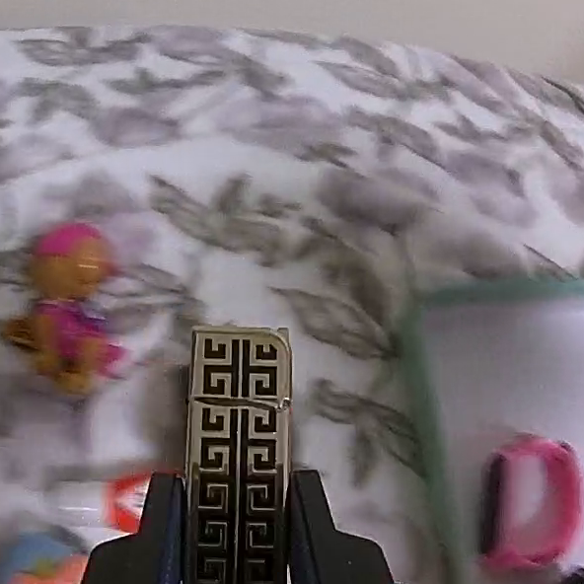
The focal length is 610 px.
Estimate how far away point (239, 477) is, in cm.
11.2
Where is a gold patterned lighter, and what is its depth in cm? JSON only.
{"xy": [238, 406], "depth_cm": 11.7}
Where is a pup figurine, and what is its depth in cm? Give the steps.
Position in the image: (68, 344)
Edge pixels: (47, 377), (102, 236)
Size in pixels = sqrt((102 - 47)**2 + (377 - 236)**2) = 151 px
True size ~ 6.7 cm
Distance = focal length * true size / size in pixels = 610 * 6.7 / 151 = 27.1 cm
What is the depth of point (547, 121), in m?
0.37
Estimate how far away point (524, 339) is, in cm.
28.6
